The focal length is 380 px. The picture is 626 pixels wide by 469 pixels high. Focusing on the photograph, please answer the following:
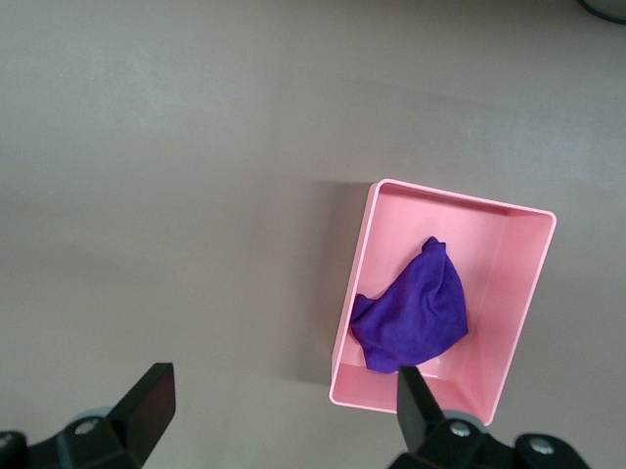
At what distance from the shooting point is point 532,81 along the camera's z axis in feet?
1.80

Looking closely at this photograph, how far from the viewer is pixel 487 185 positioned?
0.58 m

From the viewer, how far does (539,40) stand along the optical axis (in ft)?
1.77

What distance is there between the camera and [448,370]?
640 mm

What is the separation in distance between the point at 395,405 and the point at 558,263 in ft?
1.14

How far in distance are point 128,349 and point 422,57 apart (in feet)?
2.11

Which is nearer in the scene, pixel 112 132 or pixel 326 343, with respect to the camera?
pixel 112 132

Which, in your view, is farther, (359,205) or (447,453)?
(359,205)

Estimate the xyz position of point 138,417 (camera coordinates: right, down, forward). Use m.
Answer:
(-0.056, 0.057, 0.118)

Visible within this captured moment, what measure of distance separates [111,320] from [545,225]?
66.4 cm

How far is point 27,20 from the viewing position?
0.52 meters

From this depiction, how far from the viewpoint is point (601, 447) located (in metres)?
0.67

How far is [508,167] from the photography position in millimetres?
573

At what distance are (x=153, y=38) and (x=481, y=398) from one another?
0.72 metres

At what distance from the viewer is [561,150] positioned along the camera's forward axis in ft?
1.87

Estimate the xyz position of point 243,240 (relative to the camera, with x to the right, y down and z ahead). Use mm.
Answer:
(-112, 7, 585)

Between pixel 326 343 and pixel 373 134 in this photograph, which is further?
pixel 326 343

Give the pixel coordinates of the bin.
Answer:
(523, 293)
